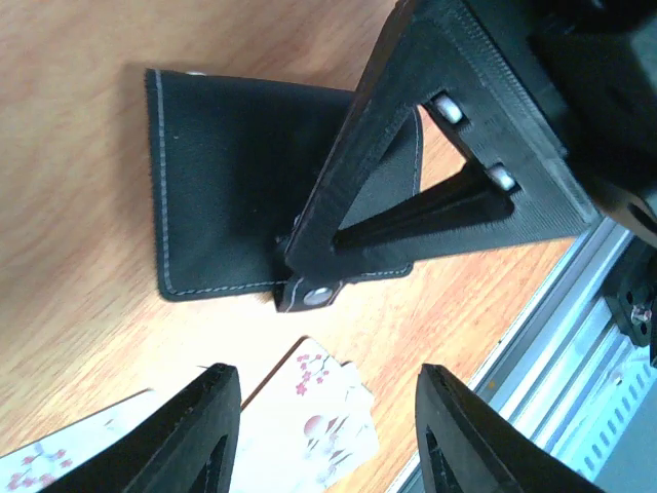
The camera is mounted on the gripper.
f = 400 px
Operator: From this vantage point, how far off is the spot at x=165, y=411? (Unit: inches) Number only.
Robot: 2.7
Operator: farther from camera: the spot at x=180, y=167 or the spot at x=500, y=169?
Robot: spot at x=180, y=167
Operator: Can you measure the spot at x=350, y=178 to the spot at x=500, y=169? (Unit: inches) Number only.
Robot: 1.4
Operator: Out of the spot at x=350, y=178 and the spot at x=534, y=347, which one is the farther away?
Robot: spot at x=534, y=347
Operator: Distance from camera to the spot at x=20, y=257 minus distance to the spot at x=621, y=100: what is it? (Unit: inches) Number only.
Robot: 2.4
Operator: So how far is the spot at x=165, y=411 from the spot at x=621, y=100? (Unit: inches) Number only.
Robot: 3.7
